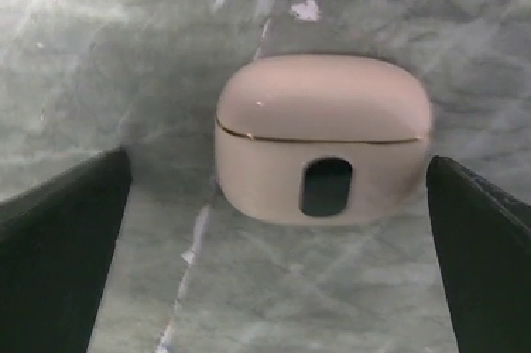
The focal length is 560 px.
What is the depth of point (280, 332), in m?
0.19
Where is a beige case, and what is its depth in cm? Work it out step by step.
Location: (298, 117)
Edge pixels: (215, 139), (428, 139)
Span in the image = 428 - 215 = 213 px
Actual span ~ 5.2 cm
Depth = focal length * actual span / span in the image = 560 * 5.2 / 213 = 13.7 cm
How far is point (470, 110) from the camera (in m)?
0.16
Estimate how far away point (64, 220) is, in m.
0.11
